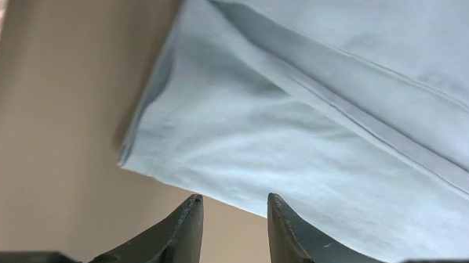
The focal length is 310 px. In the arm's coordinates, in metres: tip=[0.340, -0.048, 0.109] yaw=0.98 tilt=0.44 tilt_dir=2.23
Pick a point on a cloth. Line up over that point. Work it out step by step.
Cloth: pixel (319, 91)
Going straight down, the gripper lands at: (217, 135)
Offset right in the picture ≈ 0.076 m
Offset up in the picture ≈ 0.030 m
Picture right, in the arm's axes = (cos(yaw), sin(yaw)) = (cos(0.98), sin(0.98)) = (0.557, 0.830)
Picture up, in the arm's axes = (-sin(yaw), cos(yaw)) = (-0.830, 0.557)
Move = offset right × picture right + offset up × picture up = 0.076 × (0.557, 0.830) + 0.030 × (-0.830, 0.557) = (0.017, 0.080) m
New position = tip + move = (0.340, -0.048) + (0.017, 0.080) = (0.357, 0.032) m
Distance to move = √(0.017² + 0.080²) = 0.082 m
Lined up before moving (within 0.02 m)? 0.082 ≥ 0.02, so no
